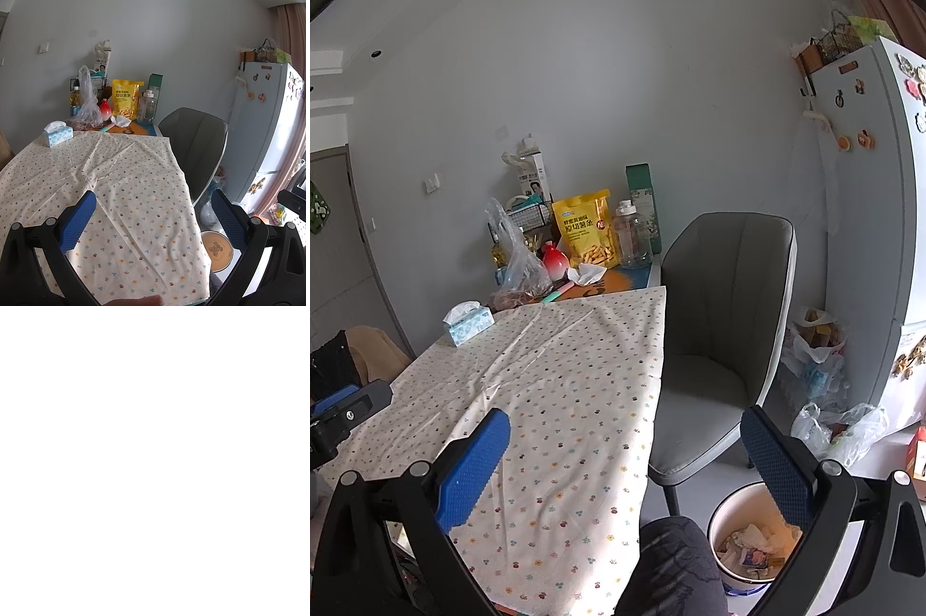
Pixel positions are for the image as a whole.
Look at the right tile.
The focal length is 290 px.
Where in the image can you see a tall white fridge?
[909, 200]

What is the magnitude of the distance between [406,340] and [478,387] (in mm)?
1808

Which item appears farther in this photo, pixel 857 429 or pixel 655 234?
pixel 655 234

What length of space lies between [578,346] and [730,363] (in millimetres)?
511

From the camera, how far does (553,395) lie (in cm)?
45.2

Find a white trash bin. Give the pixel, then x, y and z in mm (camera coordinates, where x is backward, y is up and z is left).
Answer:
(723, 521), at (-503, -488, -243)

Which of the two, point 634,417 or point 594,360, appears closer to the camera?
point 634,417

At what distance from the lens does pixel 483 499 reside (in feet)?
0.904

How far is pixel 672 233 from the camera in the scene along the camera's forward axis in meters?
1.143

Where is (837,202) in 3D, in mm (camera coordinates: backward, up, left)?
(-817, 414, -818)

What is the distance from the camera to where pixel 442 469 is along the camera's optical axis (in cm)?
6.6

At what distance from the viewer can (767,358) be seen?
2.078 ft

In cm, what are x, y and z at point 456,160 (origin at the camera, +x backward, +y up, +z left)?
(-114.9, 73.6, 79.4)

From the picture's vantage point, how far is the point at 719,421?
67.1cm

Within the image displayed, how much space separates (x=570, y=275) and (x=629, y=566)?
88.2 centimetres

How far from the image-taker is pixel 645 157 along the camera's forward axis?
3.385ft

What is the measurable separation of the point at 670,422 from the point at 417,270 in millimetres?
1655

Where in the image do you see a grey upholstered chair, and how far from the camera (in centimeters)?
[723,327], 85.4 centimeters

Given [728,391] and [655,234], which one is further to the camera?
[655,234]

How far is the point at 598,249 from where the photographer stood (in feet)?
3.307
